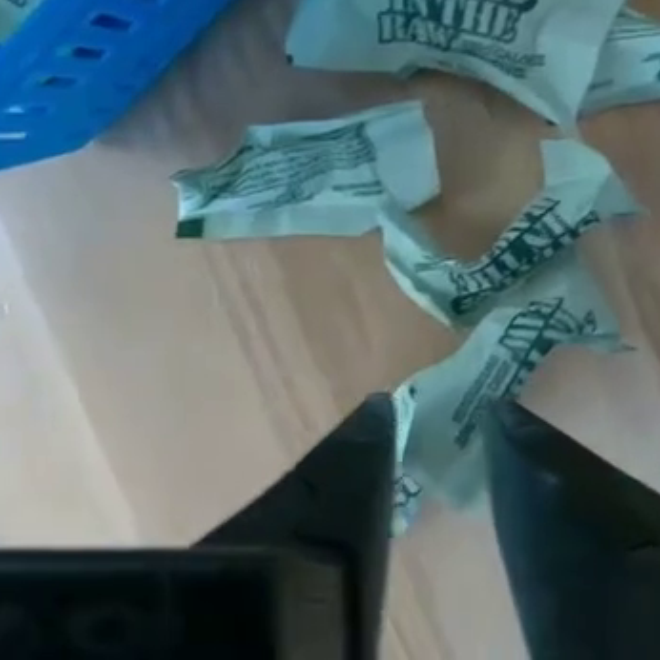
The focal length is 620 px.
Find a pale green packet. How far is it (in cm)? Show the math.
Location: (313, 174)
Opposite edges: (180, 200), (434, 160)
Span in the image = sqrt((434 - 180)^2 + (200 - 160)^2) = 257 px
True span: about 5.6 cm
Depth = focal length * true span / span in the image = 620 * 5.6 / 257 = 13.5 cm
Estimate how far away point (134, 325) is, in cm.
15.1
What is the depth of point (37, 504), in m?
0.165
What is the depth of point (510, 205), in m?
0.133
